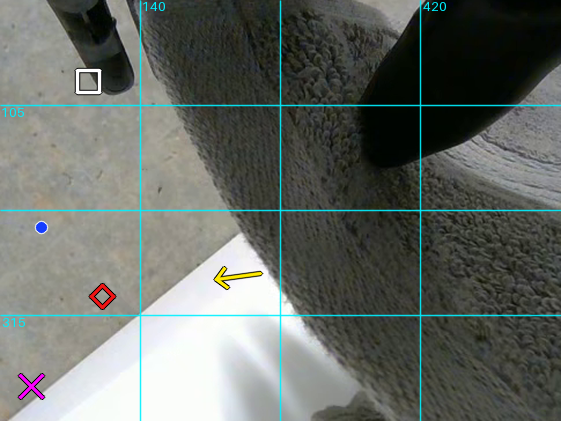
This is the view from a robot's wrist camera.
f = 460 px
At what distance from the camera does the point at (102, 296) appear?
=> 52.3 cm from the camera.
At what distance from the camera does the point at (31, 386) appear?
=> That's 50.3 cm.
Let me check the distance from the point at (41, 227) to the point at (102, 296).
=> The distance is about 10.0 cm.
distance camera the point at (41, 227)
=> That's 50.0 cm.
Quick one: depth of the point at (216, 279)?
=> Roughly 46.4 cm.
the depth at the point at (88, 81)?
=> It's roughly 50.7 cm from the lens.
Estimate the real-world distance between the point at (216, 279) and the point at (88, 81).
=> Just about 26.0 cm.
